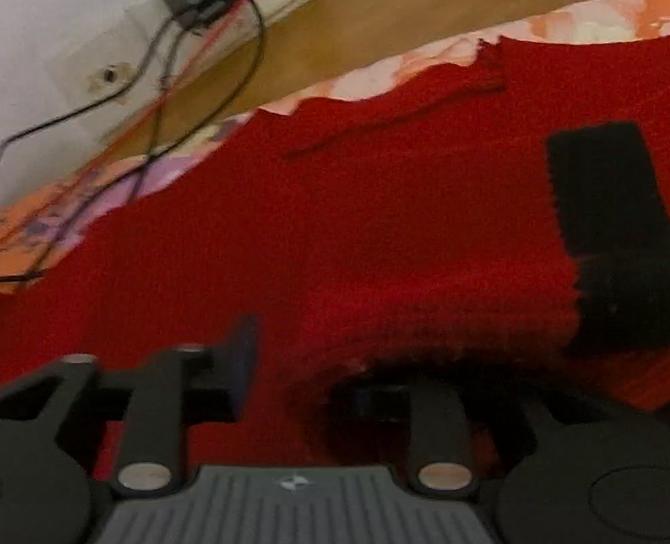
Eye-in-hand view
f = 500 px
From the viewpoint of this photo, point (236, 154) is 28 cm away.
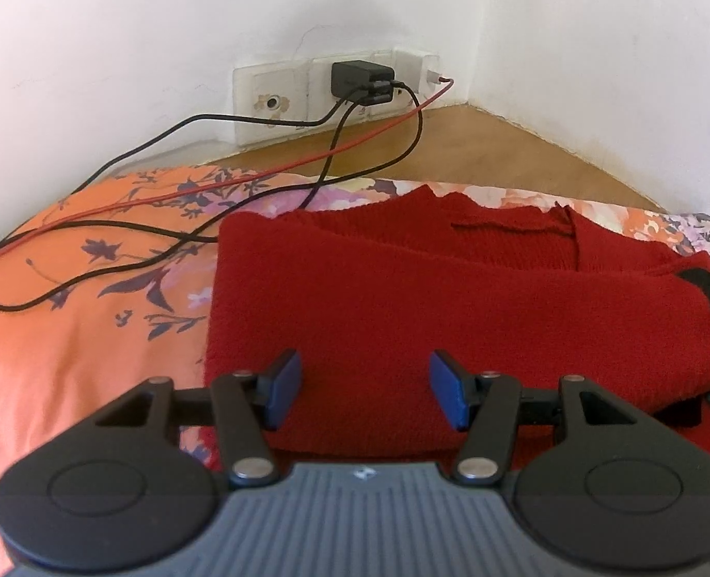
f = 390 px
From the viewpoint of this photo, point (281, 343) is 18 cm away.
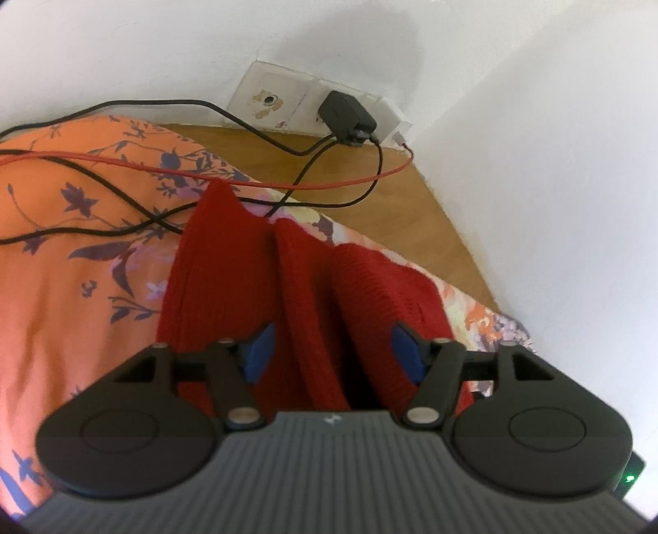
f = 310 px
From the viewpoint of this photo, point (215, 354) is 9 cm away.
